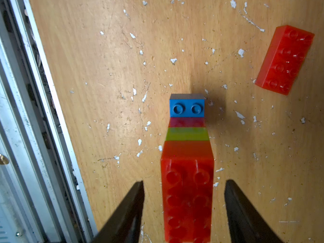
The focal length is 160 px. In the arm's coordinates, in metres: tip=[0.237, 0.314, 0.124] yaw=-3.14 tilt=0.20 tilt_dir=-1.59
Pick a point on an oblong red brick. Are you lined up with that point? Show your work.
Oblong red brick: at (187, 180)
Going straight down, the gripper lands at: (181, 190)
Error right in the picture ≈ 0.004 m
Error up in the picture ≈ 0.008 m
Picture right, in the arm's axes = (cos(yaw), sin(yaw)) = (cos(-3.14), sin(-3.14)) = (-1.000, -0.002)
Picture up, in the arm's axes = (-sin(yaw), cos(yaw)) = (0.002, -1.000)
Move = error right * picture right + error up * picture up = 0.004 * (-1.000, -0.002) + 0.008 * (0.002, -1.000) = (-0.004, -0.008) m
Goal = tip + move = (0.237, 0.314) + (-0.004, -0.008) = (0.233, 0.306) m
Length of the move = sqrt((-0.004)^2 + (-0.008)^2) = 0.009 m
Lined up (within 0.02 m)? 0.009 < 0.02, so yes
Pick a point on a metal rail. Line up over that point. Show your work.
Metal rail: at (21, 80)
Going straight down, the gripper lands at: (181, 190)
Error right in the picture ≈ -0.207 m
Error up in the picture ≈ 0.038 m
Picture right, in the arm's axes = (cos(yaw), sin(yaw)) = (cos(-3.14), sin(-3.14)) = (-1.000, -0.002)
Picture up, in the arm's axes = (-sin(yaw), cos(yaw)) = (0.002, -1.000)
Move = error right * picture right + error up * picture up = -0.207 * (-1.000, -0.002) + 0.038 * (0.002, -1.000) = (0.207, -0.038) m
Goal = tip + move = (0.237, 0.314) + (0.207, -0.038) = (0.444, 0.276) m
Length of the move = sqrt(0.207^2 + (-0.038)^2) = 0.210 m
Lined up to begin with (within 0.02 m)? 0.210 >= 0.02, so no
